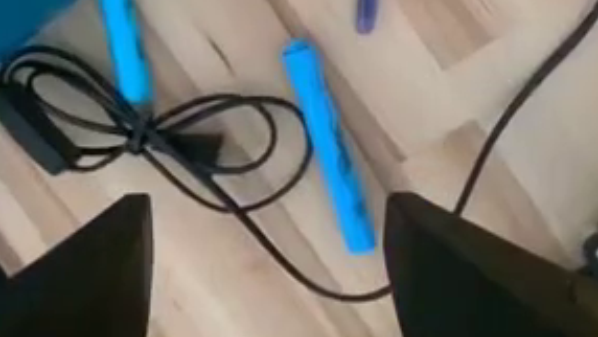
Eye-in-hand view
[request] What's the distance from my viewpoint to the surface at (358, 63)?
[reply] 36 cm.
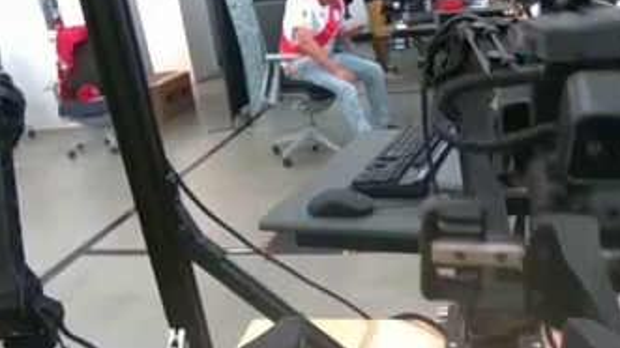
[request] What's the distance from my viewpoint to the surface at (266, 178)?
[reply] 435 cm.
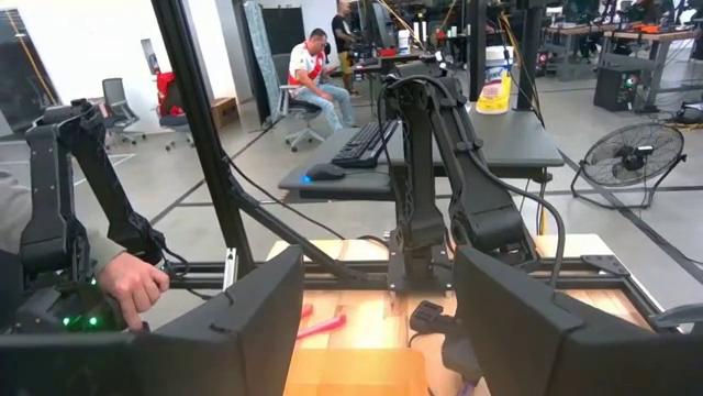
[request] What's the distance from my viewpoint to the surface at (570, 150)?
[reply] 344 cm.
